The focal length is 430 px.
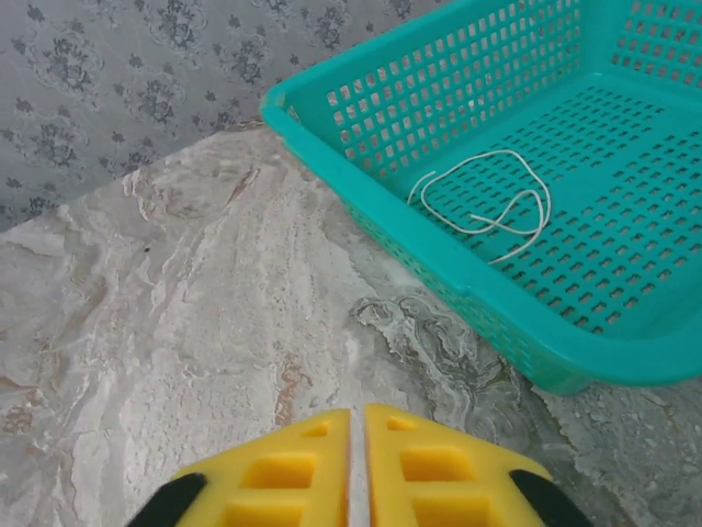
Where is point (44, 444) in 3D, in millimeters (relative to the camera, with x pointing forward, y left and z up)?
(253, 184, -107)

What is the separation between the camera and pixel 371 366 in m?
0.248

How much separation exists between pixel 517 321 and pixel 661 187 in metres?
0.238

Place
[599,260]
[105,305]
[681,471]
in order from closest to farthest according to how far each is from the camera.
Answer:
[681,471] → [599,260] → [105,305]

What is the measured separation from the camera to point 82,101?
44.4 cm

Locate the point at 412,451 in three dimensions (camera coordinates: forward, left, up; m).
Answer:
(0.071, -0.010, -0.031)

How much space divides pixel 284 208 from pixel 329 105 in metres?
0.101

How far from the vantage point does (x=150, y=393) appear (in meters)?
0.263

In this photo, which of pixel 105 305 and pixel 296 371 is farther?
pixel 105 305

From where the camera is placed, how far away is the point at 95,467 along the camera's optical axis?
0.238 metres

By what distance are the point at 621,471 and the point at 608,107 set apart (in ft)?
0.997

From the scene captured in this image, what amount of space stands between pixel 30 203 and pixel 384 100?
420mm

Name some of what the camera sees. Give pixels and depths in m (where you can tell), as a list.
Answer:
- teal plastic basket (439,264): 0.154 m
- thin white wire (488,203)

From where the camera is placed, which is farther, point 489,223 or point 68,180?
point 68,180

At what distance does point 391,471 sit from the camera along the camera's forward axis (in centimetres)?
6.5

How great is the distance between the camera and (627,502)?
18.3cm

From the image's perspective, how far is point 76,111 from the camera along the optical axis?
44.6 centimetres

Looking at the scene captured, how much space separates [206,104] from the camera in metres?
0.514
